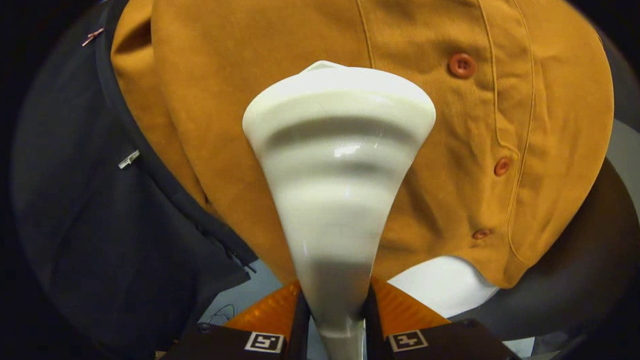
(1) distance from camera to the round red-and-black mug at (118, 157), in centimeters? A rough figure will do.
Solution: This photo doesn't show any round red-and-black mug.
(2) Depth to the mustard-orange buttoned shirt at (318, 19), please. Use centimeters. A rough figure will do.
Solution: About 8cm from the camera.
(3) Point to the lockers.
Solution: I can't tell, because I don't see any lockers.
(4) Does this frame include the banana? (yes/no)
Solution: no
